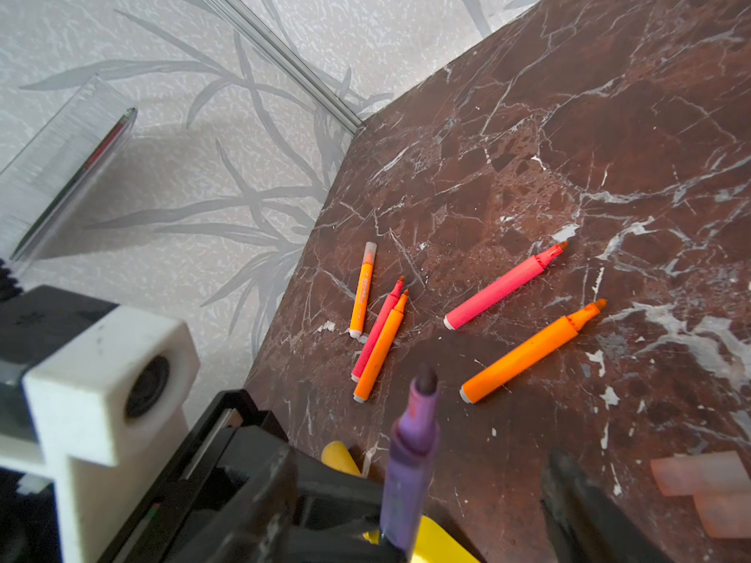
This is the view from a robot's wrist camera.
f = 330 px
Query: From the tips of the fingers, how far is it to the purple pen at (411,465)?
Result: 0.005m
